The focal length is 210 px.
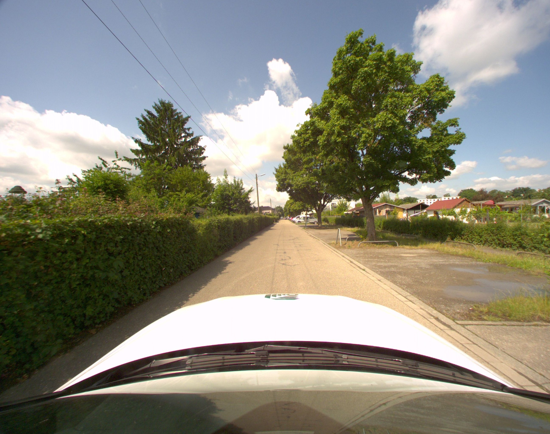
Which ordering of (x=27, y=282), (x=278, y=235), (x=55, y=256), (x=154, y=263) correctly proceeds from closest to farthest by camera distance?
(x=27, y=282) < (x=55, y=256) < (x=154, y=263) < (x=278, y=235)

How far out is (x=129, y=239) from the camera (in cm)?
365

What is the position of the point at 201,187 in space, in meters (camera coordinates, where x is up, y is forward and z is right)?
(3.05, 22.55, -8.44)

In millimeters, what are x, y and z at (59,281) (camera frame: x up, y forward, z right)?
(-911, 2891, -3081)

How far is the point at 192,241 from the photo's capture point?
6.12 metres

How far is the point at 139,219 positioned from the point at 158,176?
2266 cm

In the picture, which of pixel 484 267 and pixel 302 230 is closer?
pixel 484 267

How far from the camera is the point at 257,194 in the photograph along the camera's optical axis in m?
29.0

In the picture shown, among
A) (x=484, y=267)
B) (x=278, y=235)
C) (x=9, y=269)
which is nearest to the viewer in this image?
(x=9, y=269)

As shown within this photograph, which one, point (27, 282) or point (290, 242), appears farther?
point (290, 242)

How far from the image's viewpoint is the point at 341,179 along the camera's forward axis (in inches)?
371

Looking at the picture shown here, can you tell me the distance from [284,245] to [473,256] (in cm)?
752

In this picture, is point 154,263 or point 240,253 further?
point 240,253

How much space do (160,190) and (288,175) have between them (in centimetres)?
1519

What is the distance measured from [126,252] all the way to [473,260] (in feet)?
30.7

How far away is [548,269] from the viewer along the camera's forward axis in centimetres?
341

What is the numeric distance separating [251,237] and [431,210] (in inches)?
1149

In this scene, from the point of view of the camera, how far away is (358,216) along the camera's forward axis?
26.7m

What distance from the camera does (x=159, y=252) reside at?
4.42 meters

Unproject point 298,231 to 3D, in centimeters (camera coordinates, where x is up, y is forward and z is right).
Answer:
(-156, 2130, 207)

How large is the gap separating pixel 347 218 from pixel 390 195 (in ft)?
129

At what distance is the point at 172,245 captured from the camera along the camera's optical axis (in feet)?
15.9

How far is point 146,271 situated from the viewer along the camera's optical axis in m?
4.04
